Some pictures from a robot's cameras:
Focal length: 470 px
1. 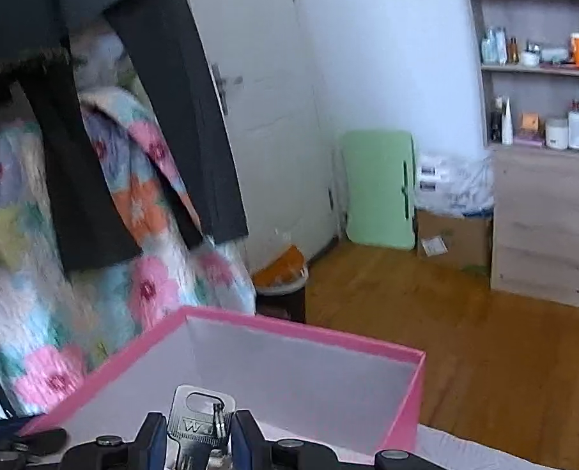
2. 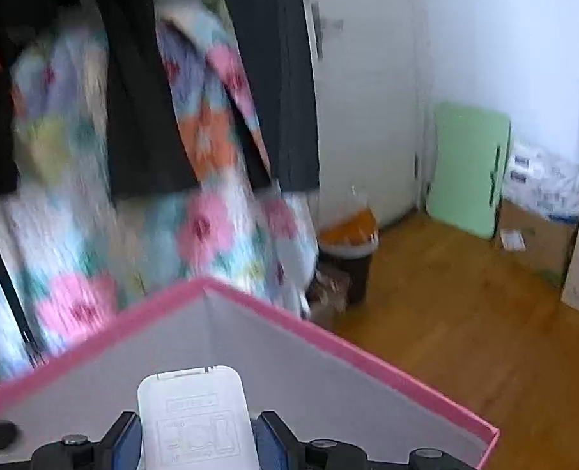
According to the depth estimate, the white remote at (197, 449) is 12 cm from the camera.
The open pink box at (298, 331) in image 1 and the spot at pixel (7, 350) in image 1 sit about 67 cm from each other.
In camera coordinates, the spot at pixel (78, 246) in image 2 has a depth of 73 cm.
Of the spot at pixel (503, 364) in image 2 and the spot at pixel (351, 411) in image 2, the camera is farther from the spot at pixel (503, 364) in image 2.
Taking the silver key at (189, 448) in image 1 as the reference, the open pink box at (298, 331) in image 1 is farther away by 22 cm.
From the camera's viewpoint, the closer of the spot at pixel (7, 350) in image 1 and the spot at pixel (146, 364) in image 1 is the spot at pixel (146, 364) in image 1.
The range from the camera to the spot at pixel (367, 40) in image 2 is 181 cm.
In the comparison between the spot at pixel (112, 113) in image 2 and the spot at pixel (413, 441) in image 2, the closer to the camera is the spot at pixel (413, 441) in image 2.
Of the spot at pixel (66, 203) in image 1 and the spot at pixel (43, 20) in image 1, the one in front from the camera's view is the spot at pixel (43, 20) in image 1.
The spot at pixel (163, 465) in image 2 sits 12 cm from the camera.
